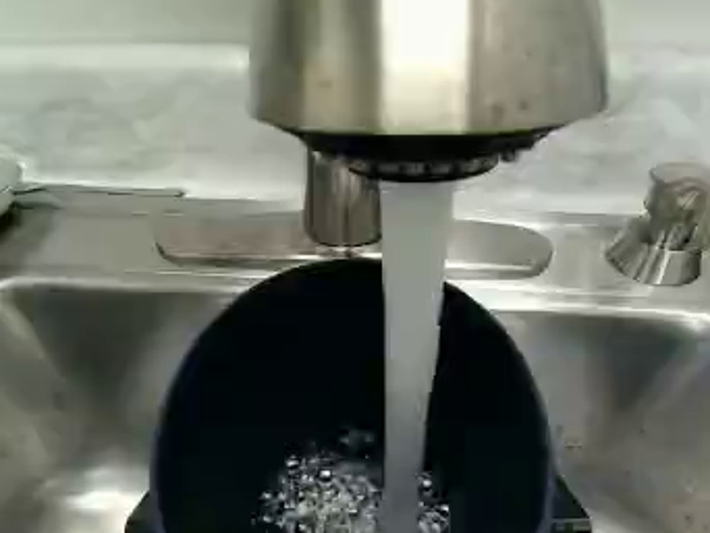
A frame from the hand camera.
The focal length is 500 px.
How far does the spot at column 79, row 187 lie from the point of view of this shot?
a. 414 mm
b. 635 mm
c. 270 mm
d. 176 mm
a
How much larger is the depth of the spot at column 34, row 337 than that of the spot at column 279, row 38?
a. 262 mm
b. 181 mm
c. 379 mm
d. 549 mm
a
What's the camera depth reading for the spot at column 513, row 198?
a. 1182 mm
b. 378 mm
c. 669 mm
b
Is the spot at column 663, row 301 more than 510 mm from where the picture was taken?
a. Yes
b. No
b
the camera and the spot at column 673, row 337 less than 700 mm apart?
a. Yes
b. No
a
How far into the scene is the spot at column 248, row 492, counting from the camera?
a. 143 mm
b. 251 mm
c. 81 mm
a
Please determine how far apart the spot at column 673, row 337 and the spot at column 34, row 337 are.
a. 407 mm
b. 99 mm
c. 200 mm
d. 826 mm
a
